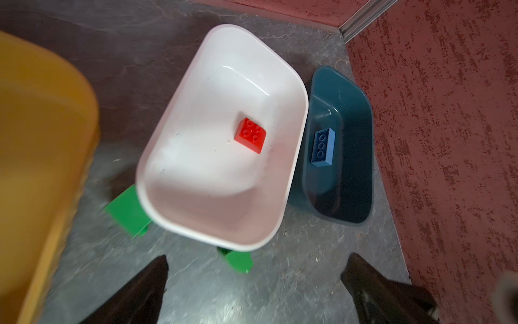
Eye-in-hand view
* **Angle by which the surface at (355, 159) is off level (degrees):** 85
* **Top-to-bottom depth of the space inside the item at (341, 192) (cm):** 6.3
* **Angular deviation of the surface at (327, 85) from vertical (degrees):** 8
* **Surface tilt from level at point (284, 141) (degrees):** 81
